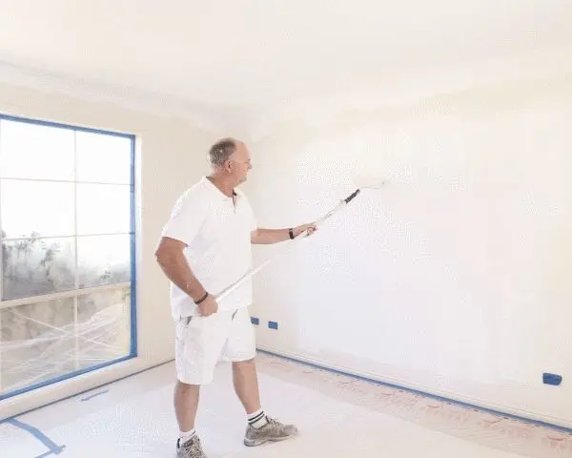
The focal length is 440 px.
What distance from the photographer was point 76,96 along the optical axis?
2.80 metres

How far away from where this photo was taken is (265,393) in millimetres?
2848

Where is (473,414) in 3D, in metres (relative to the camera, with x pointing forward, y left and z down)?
(2.54, -1.08, 1.07)

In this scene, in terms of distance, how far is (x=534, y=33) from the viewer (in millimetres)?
2059

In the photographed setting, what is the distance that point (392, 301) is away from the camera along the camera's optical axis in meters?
2.95

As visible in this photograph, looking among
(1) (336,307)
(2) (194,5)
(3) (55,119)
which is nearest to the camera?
(2) (194,5)

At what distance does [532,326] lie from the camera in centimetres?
243

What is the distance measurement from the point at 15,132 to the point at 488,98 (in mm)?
2862

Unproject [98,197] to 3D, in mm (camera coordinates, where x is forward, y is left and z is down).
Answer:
(3152, 1344, -229)

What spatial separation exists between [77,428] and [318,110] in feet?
8.36

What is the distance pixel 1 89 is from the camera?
2461 millimetres

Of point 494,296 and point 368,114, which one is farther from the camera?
point 368,114

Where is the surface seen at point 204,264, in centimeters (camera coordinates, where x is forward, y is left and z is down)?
(196, 36, 16)

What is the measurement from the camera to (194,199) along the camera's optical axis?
74.1 inches

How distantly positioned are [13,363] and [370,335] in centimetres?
252

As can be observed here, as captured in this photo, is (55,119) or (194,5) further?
(55,119)

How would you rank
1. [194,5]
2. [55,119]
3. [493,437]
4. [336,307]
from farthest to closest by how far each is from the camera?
1. [336,307]
2. [55,119]
3. [493,437]
4. [194,5]

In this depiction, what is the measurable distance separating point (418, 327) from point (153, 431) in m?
1.70

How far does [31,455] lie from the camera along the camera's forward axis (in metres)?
2.11

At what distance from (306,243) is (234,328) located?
56.3 inches

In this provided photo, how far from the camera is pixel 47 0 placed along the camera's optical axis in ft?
5.44

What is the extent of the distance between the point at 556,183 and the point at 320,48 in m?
1.42

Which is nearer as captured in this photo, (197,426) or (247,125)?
(197,426)
